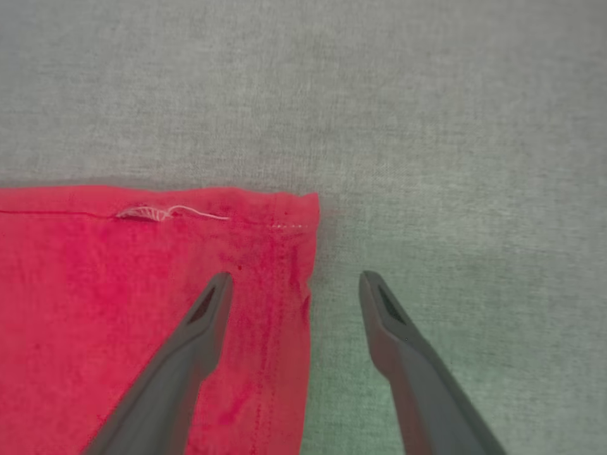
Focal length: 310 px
Going by depth from the camera, is point <348, 131> the nearer one relative to point <100, 297>? Reply YES or NO. -> NO
Check: point <165, 297> nearer than 3 in to camera? Reply YES or NO. -> NO
Tell me how far it is between point <111, 50> and point <405, 293>. A rough figure will do. -> 7 in
Length of the straight line joining point <348, 131> and point <18, 76>? A rough figure will do. -> 7 in
How far into the scene is point <18, 76>, counting from the camera? A rough figure will do. -> 6 in
Say how far point <100, 297> is from point <82, 78>. A rough figure will do. -> 4 in
